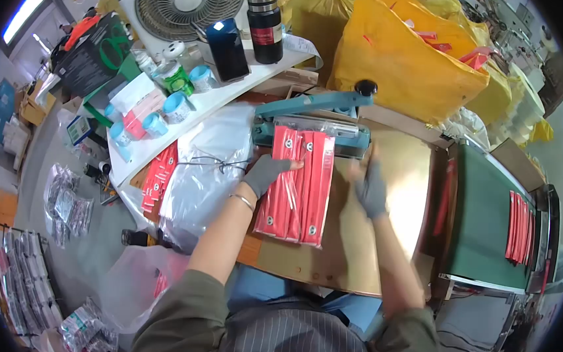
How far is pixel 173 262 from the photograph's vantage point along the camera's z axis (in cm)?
48.2

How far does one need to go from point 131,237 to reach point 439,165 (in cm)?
121.2

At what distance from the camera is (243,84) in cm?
49.3

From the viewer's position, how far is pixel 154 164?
19.57 inches

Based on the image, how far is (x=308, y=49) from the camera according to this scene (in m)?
0.515

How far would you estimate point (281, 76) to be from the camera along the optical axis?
20.62 inches

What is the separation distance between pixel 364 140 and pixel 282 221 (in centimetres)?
28.1

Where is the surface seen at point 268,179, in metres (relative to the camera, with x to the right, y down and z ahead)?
(-0.026, 0.008, 0.413)

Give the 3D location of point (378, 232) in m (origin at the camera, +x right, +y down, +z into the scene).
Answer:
(0.184, 0.107, 0.340)

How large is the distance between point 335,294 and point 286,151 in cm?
43.9

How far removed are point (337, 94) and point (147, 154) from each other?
48.6 centimetres

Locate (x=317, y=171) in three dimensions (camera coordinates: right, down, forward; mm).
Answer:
(74, -10, 409)

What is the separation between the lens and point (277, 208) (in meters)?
0.420

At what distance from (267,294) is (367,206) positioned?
347 millimetres

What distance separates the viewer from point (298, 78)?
521 millimetres

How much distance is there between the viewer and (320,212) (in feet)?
1.344

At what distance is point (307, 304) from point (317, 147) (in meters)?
0.399

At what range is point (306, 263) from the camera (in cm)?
45.9
